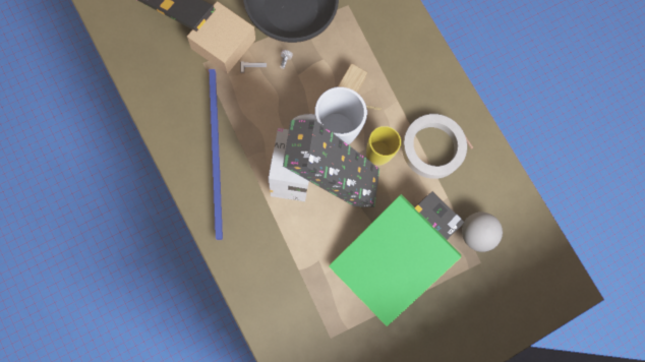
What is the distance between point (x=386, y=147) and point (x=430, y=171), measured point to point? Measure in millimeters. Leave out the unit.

85

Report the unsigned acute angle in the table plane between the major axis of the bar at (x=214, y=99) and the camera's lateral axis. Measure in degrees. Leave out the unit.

86

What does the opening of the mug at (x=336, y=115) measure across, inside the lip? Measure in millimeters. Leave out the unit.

72

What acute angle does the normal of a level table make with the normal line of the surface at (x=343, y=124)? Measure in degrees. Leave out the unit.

1

